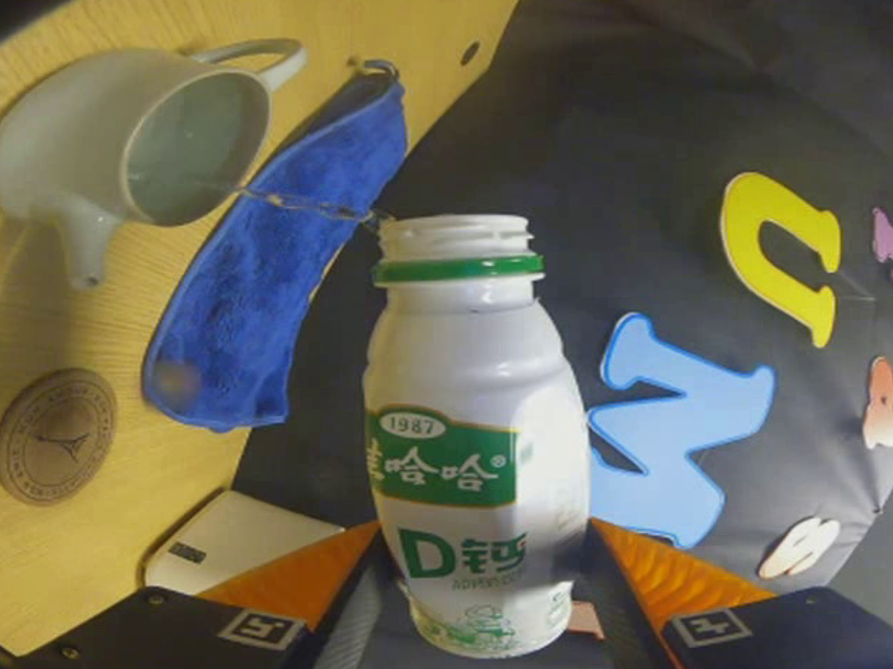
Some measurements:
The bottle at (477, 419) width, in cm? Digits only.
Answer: 5.6
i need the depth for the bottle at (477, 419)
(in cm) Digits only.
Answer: 9.3
